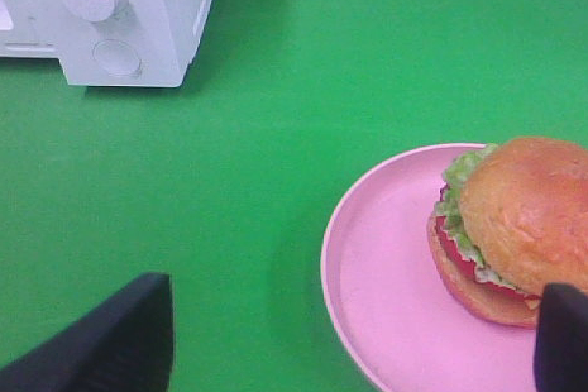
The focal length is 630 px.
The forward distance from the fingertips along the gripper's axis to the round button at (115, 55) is three hundred ninety-six millimetres.
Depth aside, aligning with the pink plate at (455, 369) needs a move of fifty-seven millimetres to the right and one hundred sixty-nine millimetres down.
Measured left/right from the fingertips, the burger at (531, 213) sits ninety-two millimetres to the right.
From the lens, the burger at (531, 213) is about three hundred thirty-one millimetres away.
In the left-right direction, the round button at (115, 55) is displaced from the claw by one hundred eighty-five millimetres to the left.
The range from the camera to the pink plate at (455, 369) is three hundred sixty millimetres.
